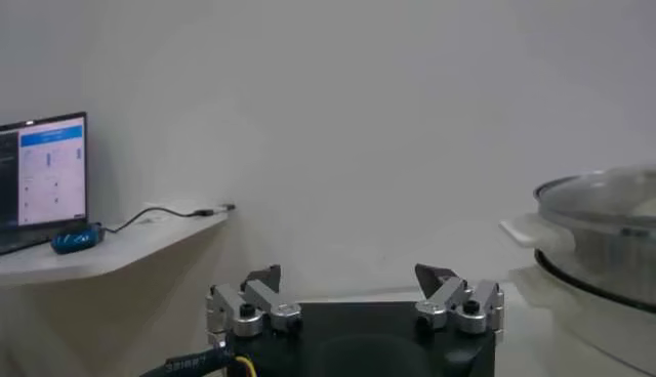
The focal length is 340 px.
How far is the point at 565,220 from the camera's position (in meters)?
0.30

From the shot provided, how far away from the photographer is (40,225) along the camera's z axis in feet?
2.35

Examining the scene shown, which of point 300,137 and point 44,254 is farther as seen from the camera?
point 300,137

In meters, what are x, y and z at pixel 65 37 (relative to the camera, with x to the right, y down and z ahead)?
(-0.592, -0.343, 0.742)

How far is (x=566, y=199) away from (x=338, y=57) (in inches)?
18.09

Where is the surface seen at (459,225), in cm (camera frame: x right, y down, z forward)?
(25.2, 6.7, 65.8)

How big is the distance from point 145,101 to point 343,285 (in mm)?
584

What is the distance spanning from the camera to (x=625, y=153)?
1.968ft

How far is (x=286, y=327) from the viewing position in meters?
0.15

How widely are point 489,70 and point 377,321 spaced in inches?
23.86

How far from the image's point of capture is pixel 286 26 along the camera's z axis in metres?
0.67

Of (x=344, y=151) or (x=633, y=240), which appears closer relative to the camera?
(x=633, y=240)

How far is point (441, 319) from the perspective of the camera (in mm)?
154

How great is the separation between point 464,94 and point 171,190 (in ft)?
2.10

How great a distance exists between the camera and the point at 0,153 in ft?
2.51

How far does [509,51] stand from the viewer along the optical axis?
0.61m

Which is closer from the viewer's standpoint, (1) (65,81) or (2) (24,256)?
(2) (24,256)

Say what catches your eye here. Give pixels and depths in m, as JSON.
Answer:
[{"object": "steamer", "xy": [605, 256], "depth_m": 0.274}, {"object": "laptop screen", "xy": [44, 168], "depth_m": 0.734}]
